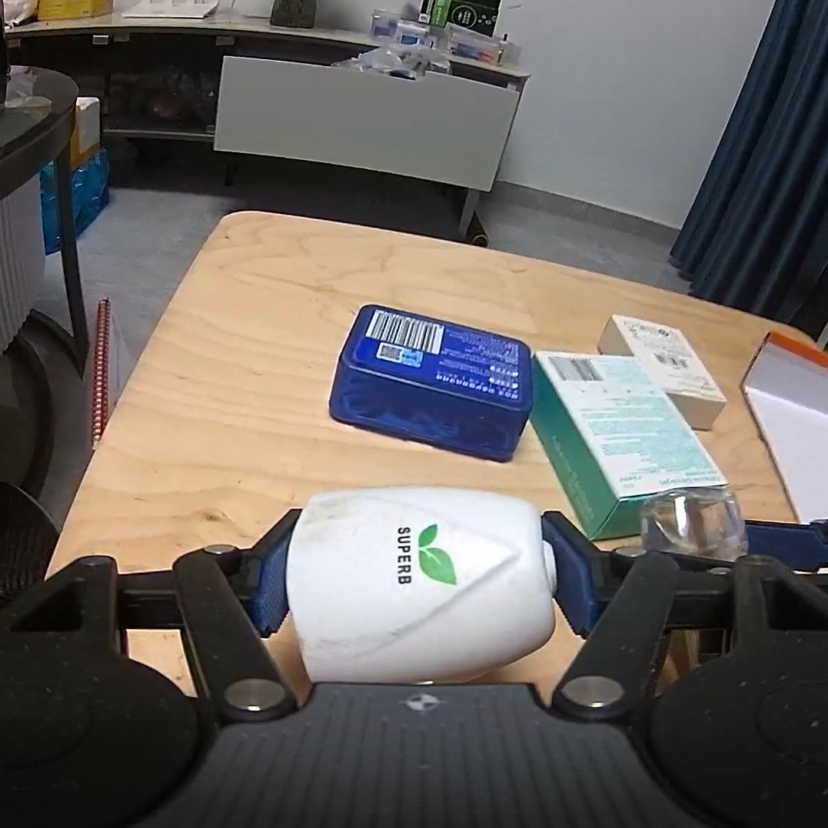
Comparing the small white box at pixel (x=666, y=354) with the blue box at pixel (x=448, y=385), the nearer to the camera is the blue box.
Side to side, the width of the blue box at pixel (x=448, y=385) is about 0.088 m.
